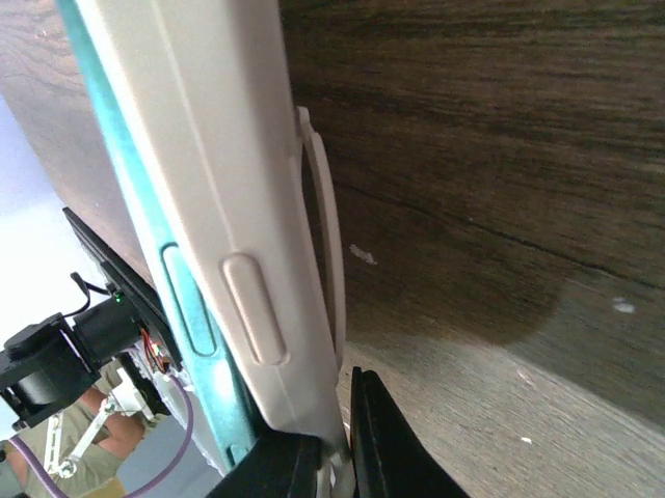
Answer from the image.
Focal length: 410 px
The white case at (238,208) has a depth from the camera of 40 millimetres.
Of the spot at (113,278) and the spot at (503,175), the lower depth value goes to the spot at (503,175).
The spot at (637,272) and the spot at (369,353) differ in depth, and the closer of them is the spot at (637,272).
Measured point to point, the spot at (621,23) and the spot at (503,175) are 26 millimetres apart.
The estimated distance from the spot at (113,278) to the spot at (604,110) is 520 millimetres.
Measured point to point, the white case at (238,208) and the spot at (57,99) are 344 millimetres apart.
